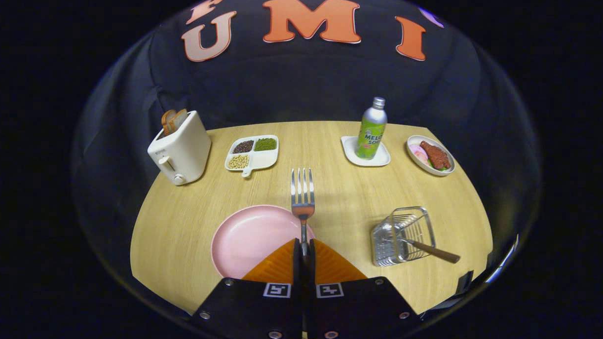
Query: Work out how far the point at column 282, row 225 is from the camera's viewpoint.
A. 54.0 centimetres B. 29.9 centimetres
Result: B
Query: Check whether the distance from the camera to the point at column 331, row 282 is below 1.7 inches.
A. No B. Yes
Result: A
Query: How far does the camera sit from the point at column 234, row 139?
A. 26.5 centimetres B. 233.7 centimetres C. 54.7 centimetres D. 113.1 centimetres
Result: C
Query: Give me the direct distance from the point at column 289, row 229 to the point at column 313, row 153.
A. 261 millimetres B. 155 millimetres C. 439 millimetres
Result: A
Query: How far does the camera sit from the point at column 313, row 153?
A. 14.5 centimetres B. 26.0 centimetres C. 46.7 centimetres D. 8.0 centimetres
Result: C
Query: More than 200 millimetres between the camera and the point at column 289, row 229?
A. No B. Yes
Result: B
